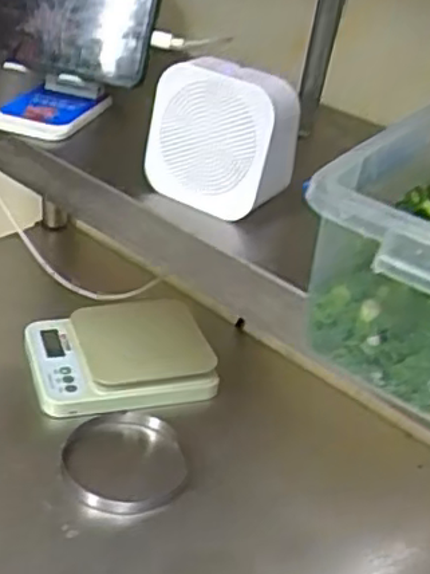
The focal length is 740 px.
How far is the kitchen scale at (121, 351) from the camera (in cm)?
83.6
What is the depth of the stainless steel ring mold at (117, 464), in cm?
71.9
